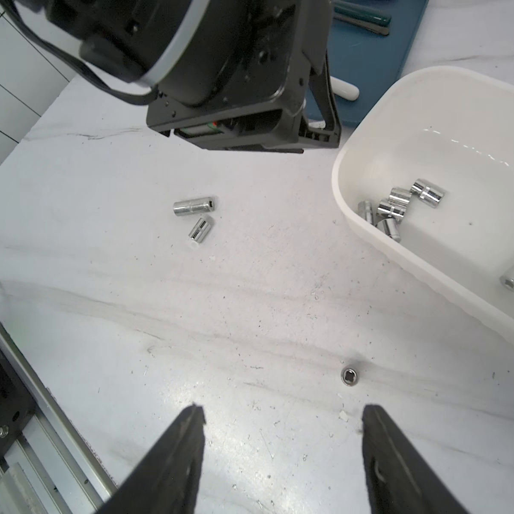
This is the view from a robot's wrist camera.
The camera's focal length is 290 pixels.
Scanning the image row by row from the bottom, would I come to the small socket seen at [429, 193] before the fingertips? nope
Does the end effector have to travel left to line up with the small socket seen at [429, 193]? nope
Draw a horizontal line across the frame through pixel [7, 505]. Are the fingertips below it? nope
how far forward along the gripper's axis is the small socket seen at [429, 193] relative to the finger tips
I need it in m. 0.226 m
